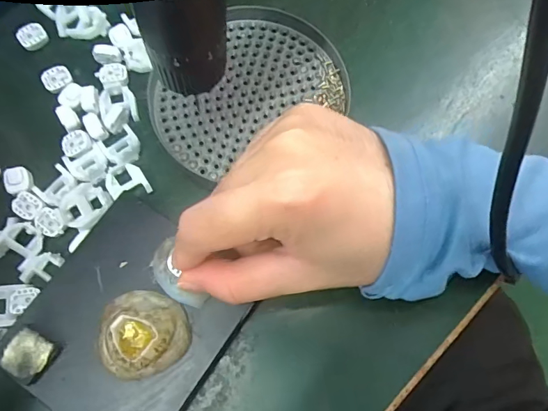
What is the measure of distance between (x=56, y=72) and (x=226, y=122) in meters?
0.111

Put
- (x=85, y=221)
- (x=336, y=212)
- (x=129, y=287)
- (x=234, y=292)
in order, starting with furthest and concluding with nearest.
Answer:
(x=85, y=221) > (x=129, y=287) > (x=234, y=292) > (x=336, y=212)

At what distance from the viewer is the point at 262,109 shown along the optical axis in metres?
0.265

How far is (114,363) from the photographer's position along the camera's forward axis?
0.673 feet

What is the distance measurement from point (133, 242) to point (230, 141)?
0.260ft

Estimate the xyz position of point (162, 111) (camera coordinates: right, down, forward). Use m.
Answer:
(-0.067, -0.056, 0.265)

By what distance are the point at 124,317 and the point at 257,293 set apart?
2.62 inches

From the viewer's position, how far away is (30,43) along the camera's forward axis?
27.8 cm

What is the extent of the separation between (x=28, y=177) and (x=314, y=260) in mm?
182

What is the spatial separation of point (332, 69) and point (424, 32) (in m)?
0.074

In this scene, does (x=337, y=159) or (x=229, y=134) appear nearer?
(x=337, y=159)

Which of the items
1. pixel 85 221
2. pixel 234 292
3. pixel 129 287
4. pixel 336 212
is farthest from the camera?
pixel 85 221

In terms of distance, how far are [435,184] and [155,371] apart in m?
0.153

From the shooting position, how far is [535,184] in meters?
0.195

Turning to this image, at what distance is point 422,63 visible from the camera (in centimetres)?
28.6

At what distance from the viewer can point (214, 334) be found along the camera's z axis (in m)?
0.220

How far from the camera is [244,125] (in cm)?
26.2

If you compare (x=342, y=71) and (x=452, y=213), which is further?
(x=342, y=71)

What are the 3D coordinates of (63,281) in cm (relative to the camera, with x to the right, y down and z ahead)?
(-11.3, 4.1, 23.8)

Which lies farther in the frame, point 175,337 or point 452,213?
point 175,337

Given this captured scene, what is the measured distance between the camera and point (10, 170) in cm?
25.9

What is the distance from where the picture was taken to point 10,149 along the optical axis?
266mm

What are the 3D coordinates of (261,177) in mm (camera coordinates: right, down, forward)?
(-4, -10, 160)
